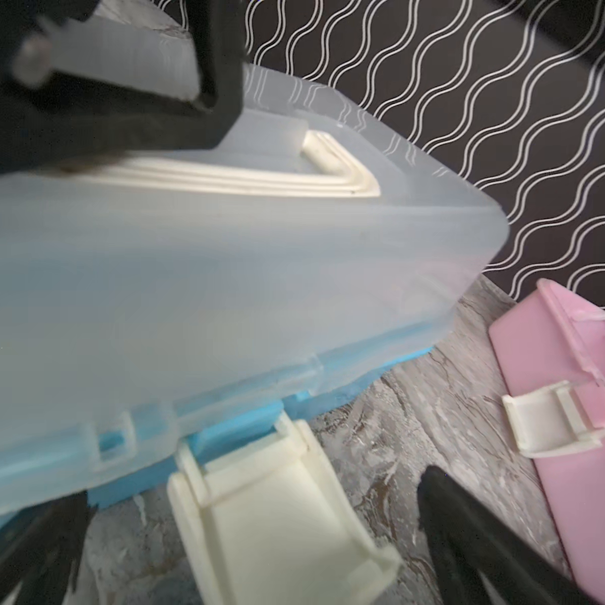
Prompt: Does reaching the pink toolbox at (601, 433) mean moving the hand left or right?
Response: I'd say right.

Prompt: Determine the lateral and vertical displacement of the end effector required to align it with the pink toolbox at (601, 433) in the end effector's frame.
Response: Go 24.1 centimetres to the right and 9.8 centimetres down.

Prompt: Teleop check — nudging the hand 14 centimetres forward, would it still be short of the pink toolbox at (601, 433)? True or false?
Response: false

